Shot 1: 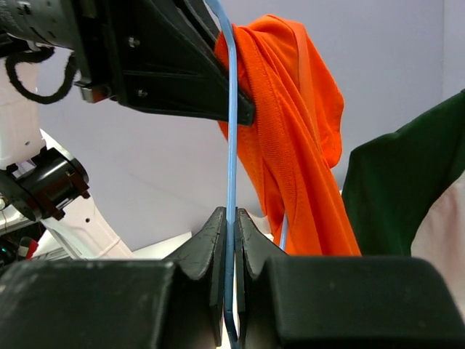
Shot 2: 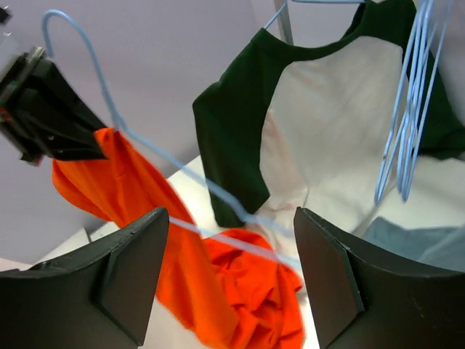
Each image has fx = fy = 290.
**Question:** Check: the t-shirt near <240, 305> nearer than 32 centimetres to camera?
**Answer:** no

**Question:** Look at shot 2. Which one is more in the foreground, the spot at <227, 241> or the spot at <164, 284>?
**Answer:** In the comparison between the spot at <227, 241> and the spot at <164, 284>, the closer to the camera is the spot at <164, 284>.

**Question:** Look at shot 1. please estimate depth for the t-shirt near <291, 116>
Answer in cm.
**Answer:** The camera sees the t-shirt near <291, 116> at a depth of 16.0 centimetres.

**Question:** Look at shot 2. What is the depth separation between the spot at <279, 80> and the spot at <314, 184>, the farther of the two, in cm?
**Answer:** Relative to the spot at <279, 80>, the spot at <314, 184> is further back by 10.7 centimetres.

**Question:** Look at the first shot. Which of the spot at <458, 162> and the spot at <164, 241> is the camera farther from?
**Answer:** Given the spot at <458, 162> and the spot at <164, 241>, the farther one from the lens is the spot at <164, 241>.

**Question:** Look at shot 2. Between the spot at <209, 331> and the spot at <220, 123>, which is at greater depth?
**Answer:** Of the spot at <209, 331> and the spot at <220, 123>, the one with the larger depth is the spot at <220, 123>.

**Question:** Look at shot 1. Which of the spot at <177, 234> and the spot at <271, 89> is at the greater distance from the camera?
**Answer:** From the camera's viewpoint, the farther of the spot at <177, 234> and the spot at <271, 89> is the spot at <177, 234>.

